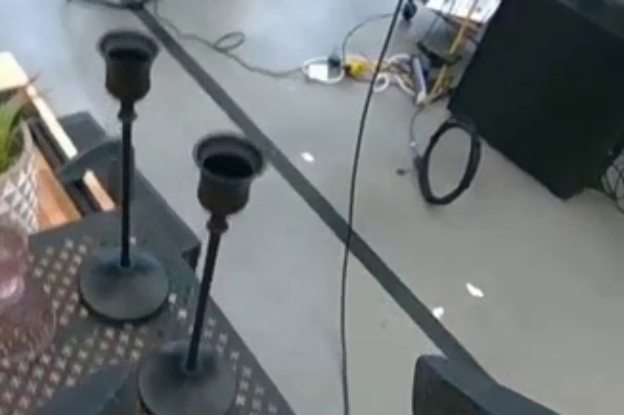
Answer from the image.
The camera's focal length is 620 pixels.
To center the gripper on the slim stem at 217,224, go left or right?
Left.
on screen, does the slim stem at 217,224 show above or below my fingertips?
Above.
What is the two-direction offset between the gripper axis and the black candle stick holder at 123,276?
3.4in to the left and 4.2in down.
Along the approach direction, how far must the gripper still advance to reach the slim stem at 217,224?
7.6in.
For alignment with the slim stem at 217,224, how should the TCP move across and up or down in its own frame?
0.5in to the left and 1.0in down.
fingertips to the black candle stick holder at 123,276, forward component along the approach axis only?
13.3in.
